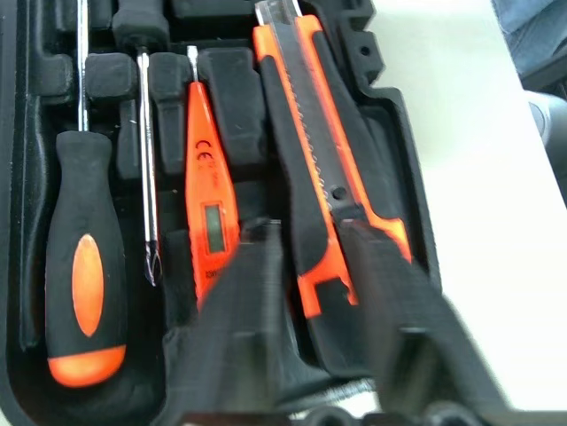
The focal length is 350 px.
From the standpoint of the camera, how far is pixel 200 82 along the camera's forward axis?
0.14 metres

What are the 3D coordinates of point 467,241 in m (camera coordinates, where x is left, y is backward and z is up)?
(-0.082, -0.155, -0.013)

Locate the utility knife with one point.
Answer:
(313, 150)

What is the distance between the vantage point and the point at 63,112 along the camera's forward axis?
13.1 cm

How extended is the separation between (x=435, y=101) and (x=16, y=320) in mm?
193

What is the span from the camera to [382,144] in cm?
13.9

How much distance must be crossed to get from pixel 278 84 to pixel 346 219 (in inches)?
2.39

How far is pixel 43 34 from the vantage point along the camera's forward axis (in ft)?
0.45

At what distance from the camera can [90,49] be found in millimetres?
144

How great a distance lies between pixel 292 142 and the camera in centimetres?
12.9

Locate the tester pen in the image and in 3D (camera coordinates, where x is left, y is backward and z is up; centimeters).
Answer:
(208, 192), at (2.7, -12.4, 0.8)

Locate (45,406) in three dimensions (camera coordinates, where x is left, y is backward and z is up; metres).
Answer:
(0.067, -0.098, -0.055)

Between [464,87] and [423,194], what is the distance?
89mm

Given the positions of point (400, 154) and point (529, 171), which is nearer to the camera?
point (400, 154)

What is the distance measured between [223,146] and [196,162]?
0.01 metres

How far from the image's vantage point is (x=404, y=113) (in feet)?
0.46

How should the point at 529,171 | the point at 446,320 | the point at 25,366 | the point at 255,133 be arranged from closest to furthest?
the point at 446,320
the point at 25,366
the point at 255,133
the point at 529,171

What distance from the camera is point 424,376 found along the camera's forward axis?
0.07 metres

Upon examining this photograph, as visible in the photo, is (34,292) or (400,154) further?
(400,154)
